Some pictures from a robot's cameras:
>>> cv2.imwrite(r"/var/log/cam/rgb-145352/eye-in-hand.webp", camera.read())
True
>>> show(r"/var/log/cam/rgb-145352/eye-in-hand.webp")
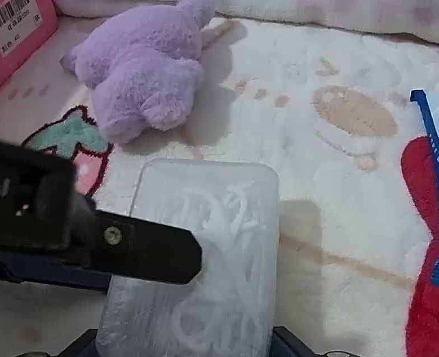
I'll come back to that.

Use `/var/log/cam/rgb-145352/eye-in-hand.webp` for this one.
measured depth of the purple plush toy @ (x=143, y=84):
20.6 cm
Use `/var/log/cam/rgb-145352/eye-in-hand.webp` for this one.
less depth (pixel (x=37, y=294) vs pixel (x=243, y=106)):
Pixel (x=37, y=294)
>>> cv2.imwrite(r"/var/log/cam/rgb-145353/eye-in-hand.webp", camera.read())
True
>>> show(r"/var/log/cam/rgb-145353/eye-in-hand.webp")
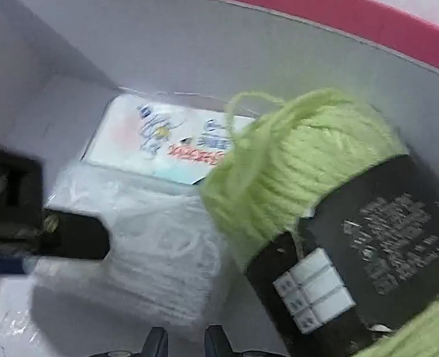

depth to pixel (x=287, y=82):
17.9 cm
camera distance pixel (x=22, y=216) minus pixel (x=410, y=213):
-2.2 cm
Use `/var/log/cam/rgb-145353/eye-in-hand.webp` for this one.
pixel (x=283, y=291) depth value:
14.6 cm
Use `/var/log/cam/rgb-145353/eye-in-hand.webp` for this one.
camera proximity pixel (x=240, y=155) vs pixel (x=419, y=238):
Pixel (x=419, y=238)
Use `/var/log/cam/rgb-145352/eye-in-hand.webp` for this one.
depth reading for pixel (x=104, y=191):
20.0 cm
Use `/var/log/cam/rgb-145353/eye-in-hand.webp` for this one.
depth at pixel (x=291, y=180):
15.0 cm
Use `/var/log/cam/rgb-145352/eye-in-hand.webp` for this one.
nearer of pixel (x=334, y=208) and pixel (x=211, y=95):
Pixel (x=334, y=208)
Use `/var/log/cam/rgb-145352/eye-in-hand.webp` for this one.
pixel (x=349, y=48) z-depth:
25.6 cm
